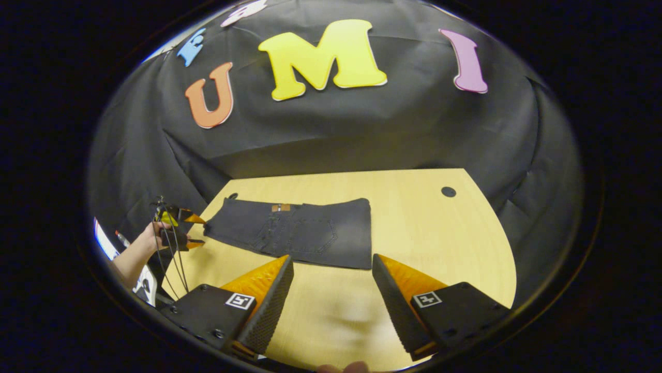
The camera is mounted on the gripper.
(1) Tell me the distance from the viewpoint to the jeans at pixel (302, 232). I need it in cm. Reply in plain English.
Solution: The camera is 40.4 cm from the jeans at pixel (302, 232).
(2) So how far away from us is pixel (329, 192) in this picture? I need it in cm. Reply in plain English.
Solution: Roughly 54.7 cm from the viewpoint.
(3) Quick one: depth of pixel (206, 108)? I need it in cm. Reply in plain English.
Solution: 49.1 cm.
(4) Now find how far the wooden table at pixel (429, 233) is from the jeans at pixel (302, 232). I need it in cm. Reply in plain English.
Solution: I'd say 31.2 cm.
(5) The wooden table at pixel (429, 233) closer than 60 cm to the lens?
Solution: Yes.
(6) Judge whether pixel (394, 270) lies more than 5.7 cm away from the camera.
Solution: Yes.
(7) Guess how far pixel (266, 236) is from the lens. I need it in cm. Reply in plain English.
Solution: Maybe 41.9 cm.
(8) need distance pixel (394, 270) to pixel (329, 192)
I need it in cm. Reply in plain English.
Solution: approx 44.2 cm
